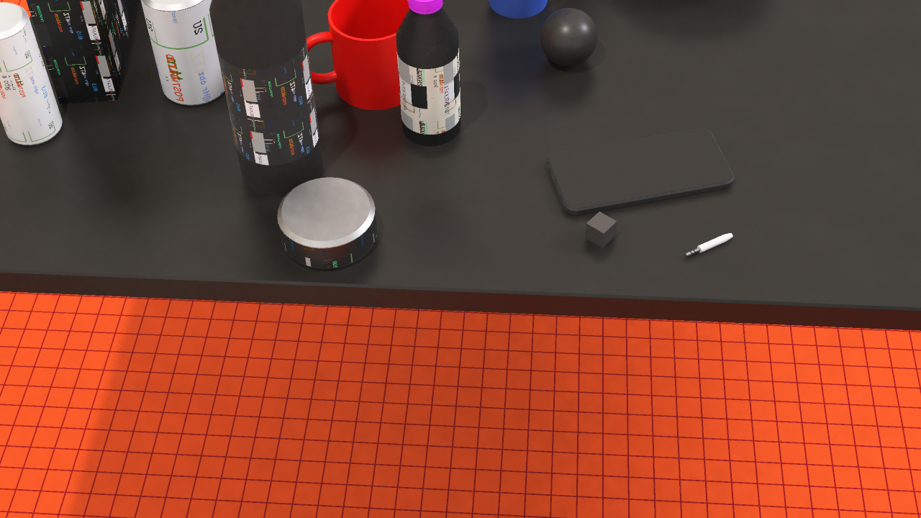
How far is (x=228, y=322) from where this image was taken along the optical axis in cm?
197.5

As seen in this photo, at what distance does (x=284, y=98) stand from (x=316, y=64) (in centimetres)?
21.4

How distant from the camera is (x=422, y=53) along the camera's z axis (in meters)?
1.18

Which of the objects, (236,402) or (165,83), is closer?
(165,83)

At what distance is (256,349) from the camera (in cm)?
194.1

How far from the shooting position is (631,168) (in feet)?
4.01

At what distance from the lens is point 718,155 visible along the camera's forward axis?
1.23m

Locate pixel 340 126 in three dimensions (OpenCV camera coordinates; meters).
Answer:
(-0.115, -0.126, 1.280)

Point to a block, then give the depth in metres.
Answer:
[601, 229], 1.157 metres

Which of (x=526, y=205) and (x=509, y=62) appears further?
(x=509, y=62)

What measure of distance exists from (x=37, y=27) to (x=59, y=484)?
0.77 m

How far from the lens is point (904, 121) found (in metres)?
1.27

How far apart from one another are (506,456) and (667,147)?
27.22 inches

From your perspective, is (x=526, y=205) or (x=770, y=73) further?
(x=770, y=73)

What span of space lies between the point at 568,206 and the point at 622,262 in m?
0.08

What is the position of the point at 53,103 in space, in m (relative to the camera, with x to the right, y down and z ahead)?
(-0.383, -0.147, 1.259)

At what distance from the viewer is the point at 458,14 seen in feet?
4.57

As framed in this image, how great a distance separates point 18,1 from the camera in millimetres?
2506

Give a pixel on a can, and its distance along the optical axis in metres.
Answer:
(327, 222), 1.147 metres
